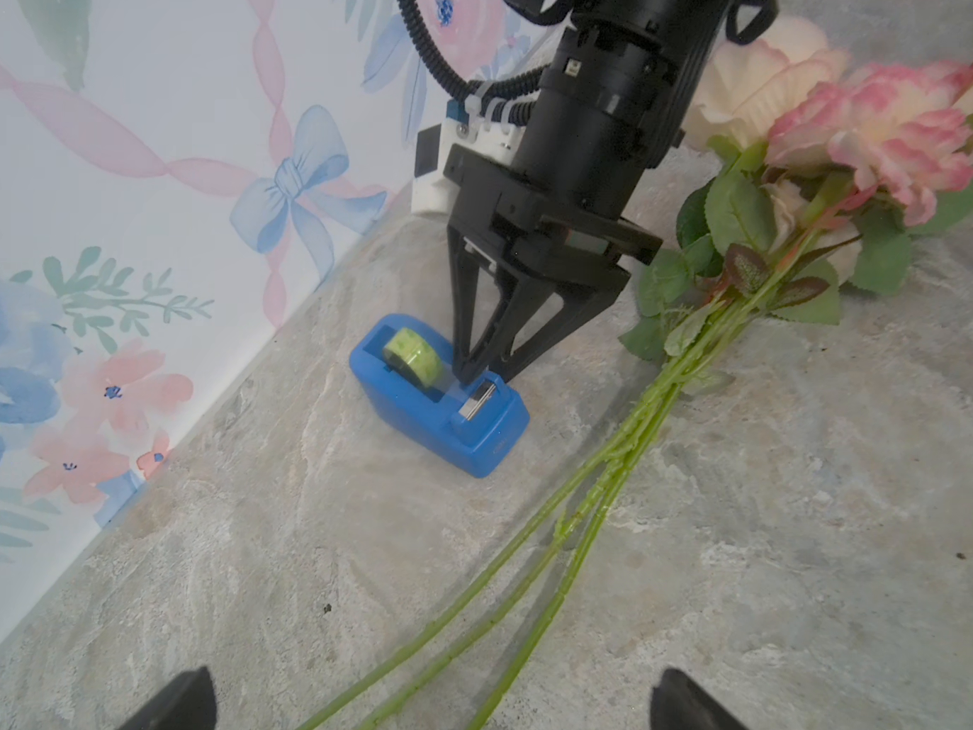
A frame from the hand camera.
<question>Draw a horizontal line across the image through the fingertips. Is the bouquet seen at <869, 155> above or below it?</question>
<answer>The bouquet seen at <869, 155> appears above the fingertips in the image.</answer>
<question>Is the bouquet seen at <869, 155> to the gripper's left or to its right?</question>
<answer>right</answer>
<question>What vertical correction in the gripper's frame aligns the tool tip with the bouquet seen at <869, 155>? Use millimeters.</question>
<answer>In the gripper's frame, the vertical correction needed to align with the bouquet seen at <869, 155> is 90 mm up.</answer>
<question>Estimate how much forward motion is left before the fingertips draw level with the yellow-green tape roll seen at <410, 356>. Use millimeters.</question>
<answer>Around 211 mm to go.</answer>
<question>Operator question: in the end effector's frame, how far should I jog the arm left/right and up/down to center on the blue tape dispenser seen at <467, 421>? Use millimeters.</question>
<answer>Shift 19 mm to the right and 33 mm down.</answer>
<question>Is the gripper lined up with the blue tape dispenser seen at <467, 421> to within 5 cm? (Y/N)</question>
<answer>Y.</answer>
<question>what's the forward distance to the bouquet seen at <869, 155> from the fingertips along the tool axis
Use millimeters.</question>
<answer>I'd say 166 mm.</answer>
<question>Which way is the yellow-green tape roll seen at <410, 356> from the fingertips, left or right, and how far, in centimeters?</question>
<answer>I'd say 1.3 cm to the left.</answer>
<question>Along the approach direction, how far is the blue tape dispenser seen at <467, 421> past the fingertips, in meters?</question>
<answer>0.173 m from the fingertips.</answer>
